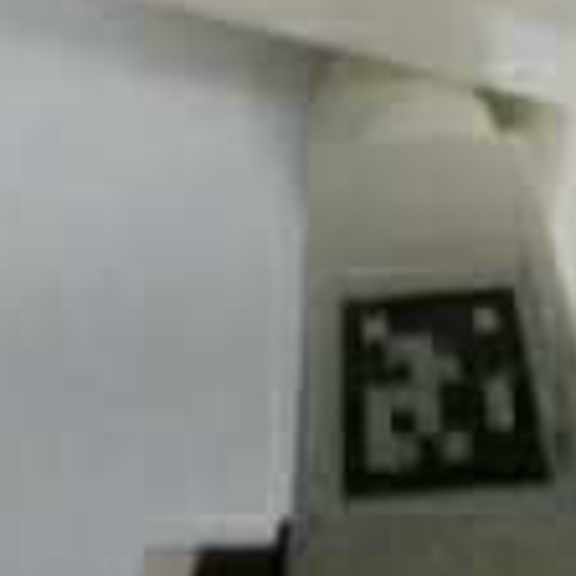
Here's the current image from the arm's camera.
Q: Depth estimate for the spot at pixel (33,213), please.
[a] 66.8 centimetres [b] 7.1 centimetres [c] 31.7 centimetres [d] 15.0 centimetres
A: d
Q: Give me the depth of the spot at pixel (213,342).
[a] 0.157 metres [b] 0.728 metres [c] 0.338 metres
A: a
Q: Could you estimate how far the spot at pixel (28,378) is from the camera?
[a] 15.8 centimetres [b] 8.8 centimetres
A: a
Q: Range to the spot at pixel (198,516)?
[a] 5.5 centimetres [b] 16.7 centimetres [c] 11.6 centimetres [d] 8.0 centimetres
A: b
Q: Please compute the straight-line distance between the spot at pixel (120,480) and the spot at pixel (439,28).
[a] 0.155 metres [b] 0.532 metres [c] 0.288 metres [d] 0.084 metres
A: d
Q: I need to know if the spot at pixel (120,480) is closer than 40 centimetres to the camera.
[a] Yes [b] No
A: a
